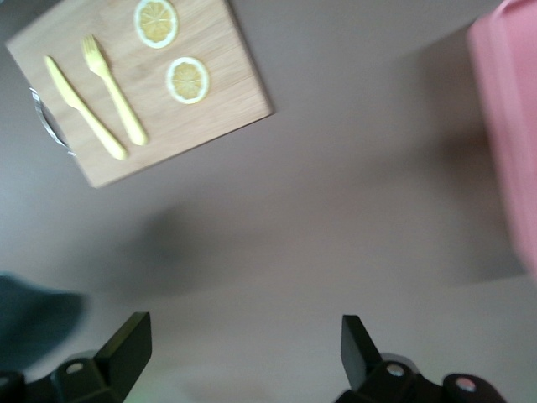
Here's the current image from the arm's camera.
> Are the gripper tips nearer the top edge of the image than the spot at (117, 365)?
yes
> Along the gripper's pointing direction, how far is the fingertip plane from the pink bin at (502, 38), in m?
0.208
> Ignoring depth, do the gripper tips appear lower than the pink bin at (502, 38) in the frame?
yes
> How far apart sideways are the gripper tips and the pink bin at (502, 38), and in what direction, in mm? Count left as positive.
-263
